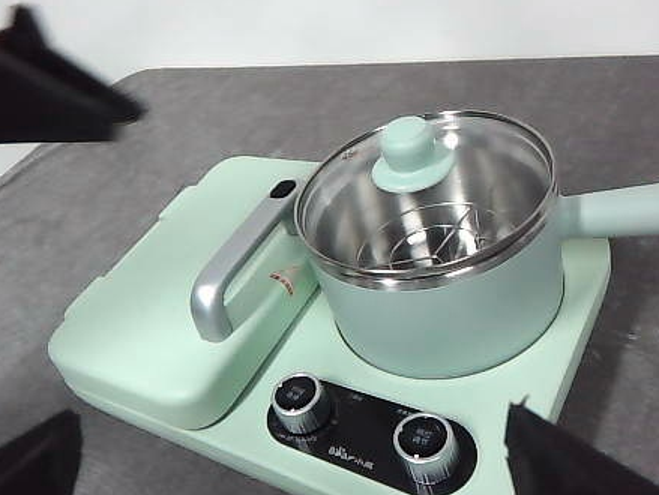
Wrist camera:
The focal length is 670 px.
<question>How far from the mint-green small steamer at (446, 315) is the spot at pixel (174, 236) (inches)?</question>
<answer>I'd say 10.5 inches.</answer>
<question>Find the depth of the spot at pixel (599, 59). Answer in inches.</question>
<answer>Estimated at 29.3 inches.</answer>
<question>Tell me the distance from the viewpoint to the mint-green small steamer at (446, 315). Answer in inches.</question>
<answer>14.9 inches or so.</answer>
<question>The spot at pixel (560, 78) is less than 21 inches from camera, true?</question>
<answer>no</answer>
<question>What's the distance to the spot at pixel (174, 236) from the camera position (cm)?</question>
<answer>Approximately 55.6 centimetres.</answer>
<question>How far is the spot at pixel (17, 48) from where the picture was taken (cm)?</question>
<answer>That's 30.5 centimetres.</answer>
